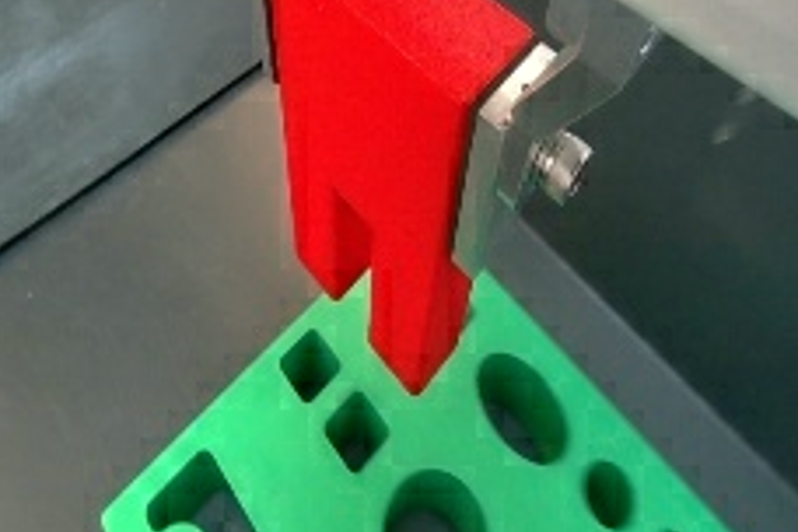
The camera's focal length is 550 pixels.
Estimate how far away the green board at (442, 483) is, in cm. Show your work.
Actual span ≈ 28.0 cm
Edge pixels: (134, 483), (680, 483)
Apparent span = 680 - 134 = 546 px
Distance = focal length × actual span / apparent span = 550 × 28.0 / 546 = 28.2 cm
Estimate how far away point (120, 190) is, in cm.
42.7
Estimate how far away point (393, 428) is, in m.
0.291
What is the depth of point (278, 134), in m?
0.453
